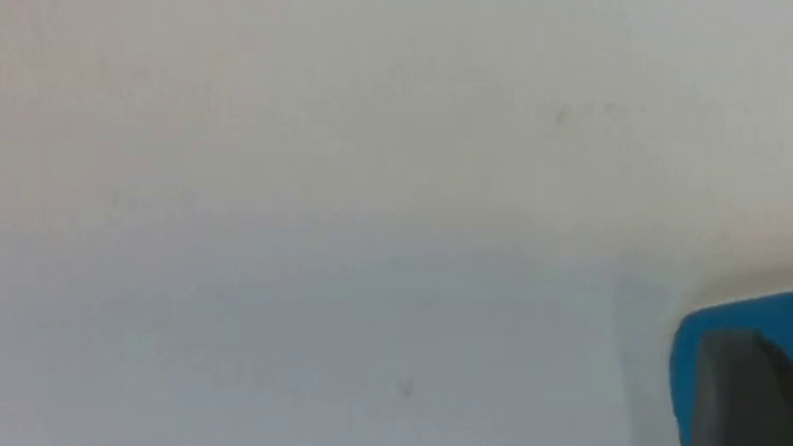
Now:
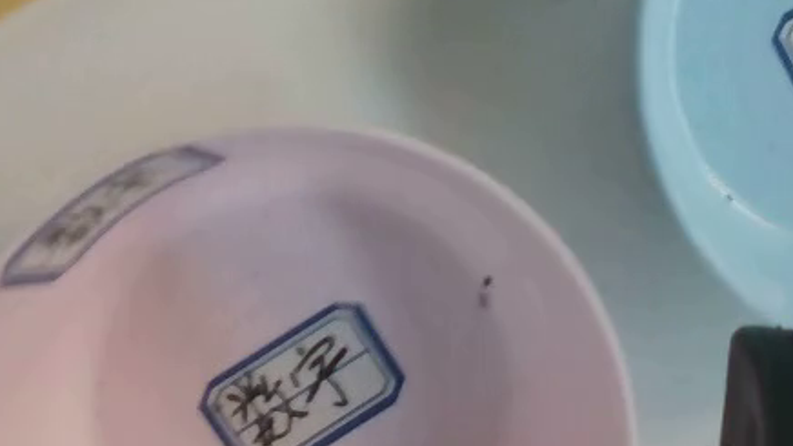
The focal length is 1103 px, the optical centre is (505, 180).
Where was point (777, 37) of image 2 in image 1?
out of view
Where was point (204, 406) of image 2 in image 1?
out of view
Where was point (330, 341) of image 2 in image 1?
out of view
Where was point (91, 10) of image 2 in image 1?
out of view
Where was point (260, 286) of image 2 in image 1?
out of view
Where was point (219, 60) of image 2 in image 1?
out of view
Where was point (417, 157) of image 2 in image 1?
out of view
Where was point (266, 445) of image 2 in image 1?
out of view
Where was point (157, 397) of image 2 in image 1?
out of view
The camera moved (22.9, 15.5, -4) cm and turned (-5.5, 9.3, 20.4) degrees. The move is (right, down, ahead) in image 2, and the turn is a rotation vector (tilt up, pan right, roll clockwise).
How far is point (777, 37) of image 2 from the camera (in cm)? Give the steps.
In image 1: out of view, so can't triangulate
Depth by eye ~ 23.1 cm
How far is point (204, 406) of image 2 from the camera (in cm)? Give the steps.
In image 1: out of view, so can't triangulate
Depth by eye ~ 22.8 cm
